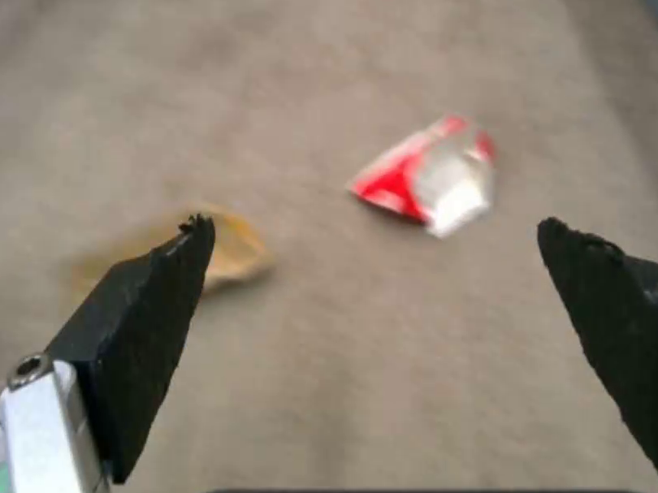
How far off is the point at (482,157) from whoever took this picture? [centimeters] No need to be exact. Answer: Looks like 42 cm.
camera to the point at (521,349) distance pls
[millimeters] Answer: Around 342 mm.
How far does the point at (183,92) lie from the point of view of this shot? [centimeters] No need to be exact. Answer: Looks like 59 cm.
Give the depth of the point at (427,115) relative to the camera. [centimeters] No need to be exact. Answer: The depth is 52 cm.
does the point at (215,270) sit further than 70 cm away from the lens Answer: No.
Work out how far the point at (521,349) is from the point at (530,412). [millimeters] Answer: They're about 43 mm apart.
